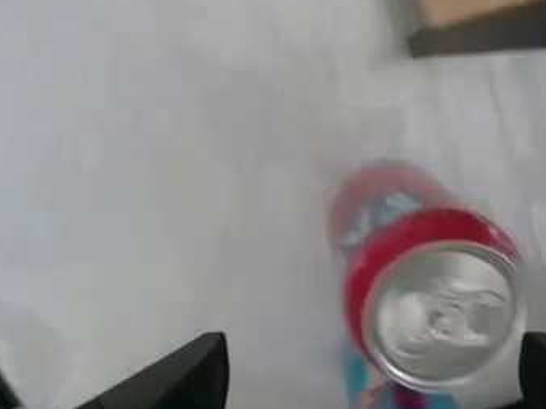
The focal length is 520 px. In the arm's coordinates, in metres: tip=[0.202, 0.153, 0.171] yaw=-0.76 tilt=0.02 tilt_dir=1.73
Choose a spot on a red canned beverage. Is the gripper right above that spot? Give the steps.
Red canned beverage: at (434, 295)
Spot straight below the gripper: (367, 257)
Gap right in the picture ≈ 0.022 m
Gap up in the picture ≈ -0.011 m
Picture right, in the arm's axes = (cos(yaw), sin(yaw)) = (cos(-0.76), sin(-0.76)) = (0.725, -0.689)
Picture up, in the arm's axes = (-sin(yaw), cos(yaw)) = (0.689, 0.725)
Move = gap right × picture right + gap up × picture up = 0.022 × (0.725, -0.689) + (-0.011) × (0.689, 0.725) = (0.008, -0.023) m
Goal = tip + move = (0.202, 0.153) + (0.008, -0.023) = (0.210, 0.130) m
Distance to move = √(0.008² + (-0.023)²) = 0.024 m
Lined up (within 0.02 m)? 0.024 ≥ 0.02, so no
